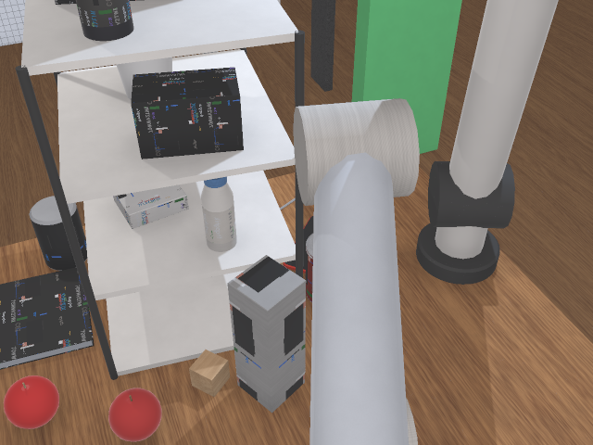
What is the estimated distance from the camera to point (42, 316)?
1.010m

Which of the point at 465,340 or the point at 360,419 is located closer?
the point at 360,419

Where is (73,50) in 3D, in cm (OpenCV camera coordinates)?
(-22.3, -17.2, 65.3)

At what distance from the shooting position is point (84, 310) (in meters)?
1.020

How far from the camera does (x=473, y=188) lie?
97.6 centimetres

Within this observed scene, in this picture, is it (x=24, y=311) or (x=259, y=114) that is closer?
(x=259, y=114)

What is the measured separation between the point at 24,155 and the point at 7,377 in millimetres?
2010

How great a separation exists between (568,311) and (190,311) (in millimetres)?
1477

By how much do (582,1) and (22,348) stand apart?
4.020 m

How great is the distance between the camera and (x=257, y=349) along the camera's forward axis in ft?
2.720

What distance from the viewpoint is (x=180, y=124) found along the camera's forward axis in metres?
0.762

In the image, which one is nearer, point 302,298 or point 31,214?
point 302,298

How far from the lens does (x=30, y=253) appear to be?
3.738 ft

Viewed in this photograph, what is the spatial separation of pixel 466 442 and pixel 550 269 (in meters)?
1.507

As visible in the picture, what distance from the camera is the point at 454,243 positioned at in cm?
106.0

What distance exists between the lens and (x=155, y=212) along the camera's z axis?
0.935 metres

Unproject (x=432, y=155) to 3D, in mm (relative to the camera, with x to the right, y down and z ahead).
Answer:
(570, -282, 2737)
